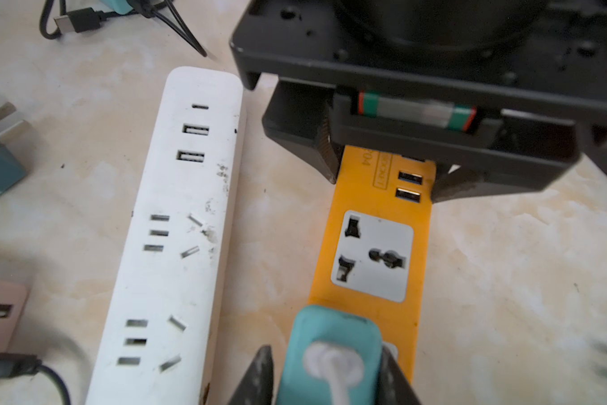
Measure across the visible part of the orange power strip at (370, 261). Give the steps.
Physical size ≈ 5.1 cm
Edges: (319, 256), (424, 268)
Size in the image = √((424 − 319)² + (268 − 256)²) = 106 px
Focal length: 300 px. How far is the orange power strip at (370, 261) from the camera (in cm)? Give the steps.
Distance from the camera = focal length × physical size / size in the image = 300 × 5.1 / 106 = 14.4 cm
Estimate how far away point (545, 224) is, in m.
0.207
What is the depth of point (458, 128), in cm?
8.3
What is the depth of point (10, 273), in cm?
13.9
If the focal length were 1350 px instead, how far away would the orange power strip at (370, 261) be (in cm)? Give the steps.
Distance from the camera = focal length × physical size / size in the image = 1350 × 5.1 / 106 = 65.0 cm
